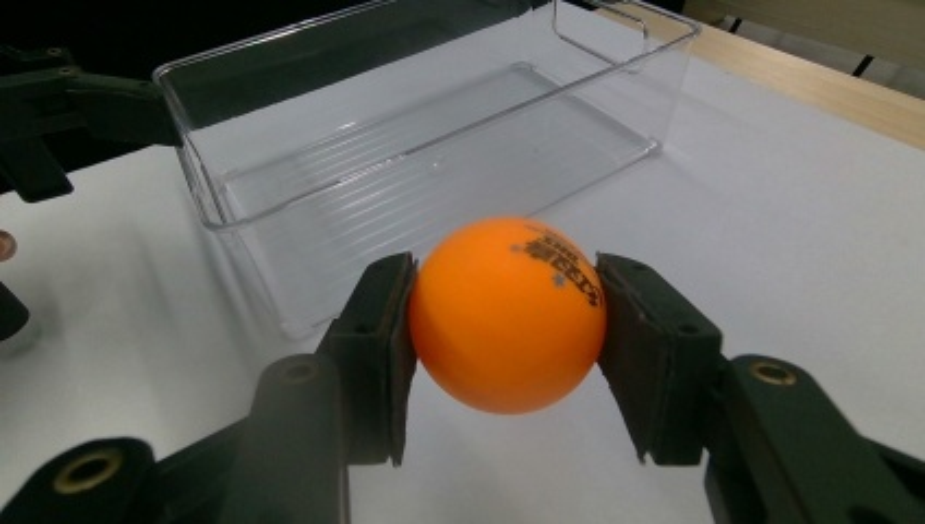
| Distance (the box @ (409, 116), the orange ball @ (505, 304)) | 29 centimetres |
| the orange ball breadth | 4 centimetres |
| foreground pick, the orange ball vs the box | The orange ball |
